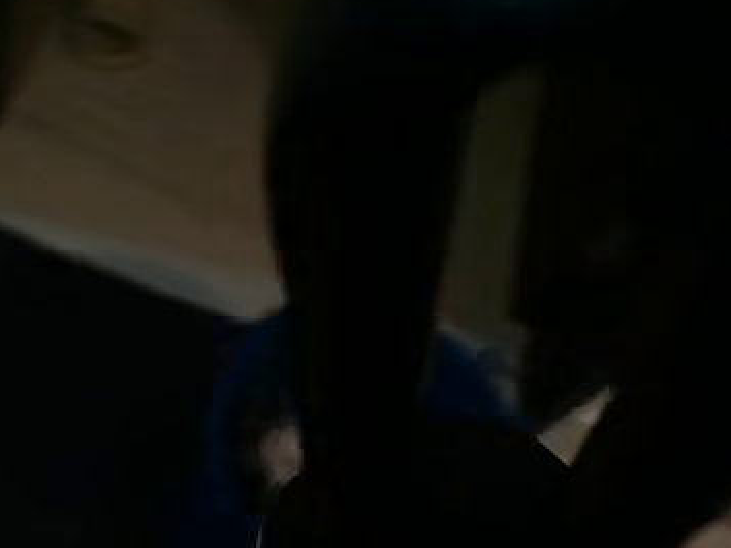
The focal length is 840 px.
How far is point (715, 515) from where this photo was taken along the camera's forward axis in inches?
2.39

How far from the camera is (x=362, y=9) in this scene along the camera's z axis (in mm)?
44

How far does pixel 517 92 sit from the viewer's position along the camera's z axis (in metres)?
0.044

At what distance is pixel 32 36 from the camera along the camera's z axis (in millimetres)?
947

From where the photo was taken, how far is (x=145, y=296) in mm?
920

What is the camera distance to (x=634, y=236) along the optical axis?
5.0cm
